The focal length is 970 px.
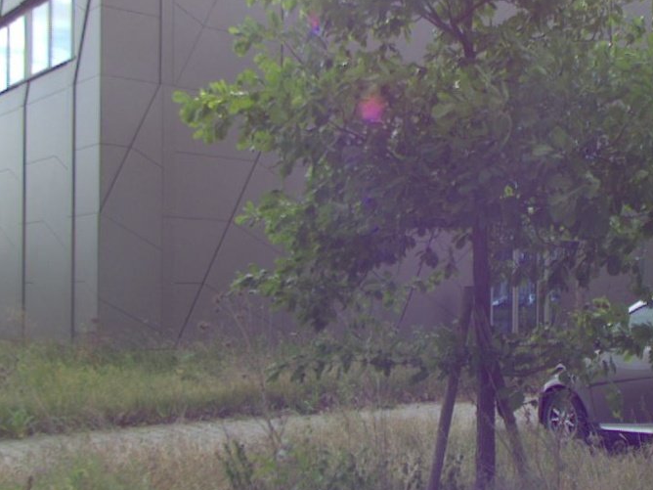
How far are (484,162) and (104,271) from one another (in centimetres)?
1352

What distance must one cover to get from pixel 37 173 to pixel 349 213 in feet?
52.4

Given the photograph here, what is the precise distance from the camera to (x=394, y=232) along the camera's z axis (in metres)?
6.55

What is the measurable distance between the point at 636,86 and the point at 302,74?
199 cm

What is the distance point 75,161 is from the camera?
18833 millimetres

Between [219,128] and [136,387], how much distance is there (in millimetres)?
5976

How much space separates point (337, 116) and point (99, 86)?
13392mm

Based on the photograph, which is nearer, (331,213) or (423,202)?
(423,202)

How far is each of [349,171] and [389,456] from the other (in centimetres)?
296

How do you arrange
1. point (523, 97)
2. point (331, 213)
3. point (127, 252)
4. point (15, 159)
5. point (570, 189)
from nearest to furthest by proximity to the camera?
1. point (570, 189)
2. point (523, 97)
3. point (331, 213)
4. point (127, 252)
5. point (15, 159)

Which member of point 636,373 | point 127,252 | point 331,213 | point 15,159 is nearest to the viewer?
point 331,213

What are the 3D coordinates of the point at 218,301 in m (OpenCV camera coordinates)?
(-0.67, 0.35, 6.17)

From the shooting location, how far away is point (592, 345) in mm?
5585

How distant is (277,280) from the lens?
6.99 m

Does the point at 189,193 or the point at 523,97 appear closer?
the point at 523,97

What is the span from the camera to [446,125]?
5765mm

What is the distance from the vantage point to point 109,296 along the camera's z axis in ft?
59.0

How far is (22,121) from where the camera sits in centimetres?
2126

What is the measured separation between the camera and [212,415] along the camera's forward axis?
1061 centimetres

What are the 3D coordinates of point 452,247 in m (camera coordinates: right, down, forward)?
(0.91, 0.02, 7.00)

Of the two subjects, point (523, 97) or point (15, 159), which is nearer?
point (523, 97)

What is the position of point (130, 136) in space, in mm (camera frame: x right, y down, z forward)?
(-3608, -1910, 18403)

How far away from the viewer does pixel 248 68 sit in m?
5.00
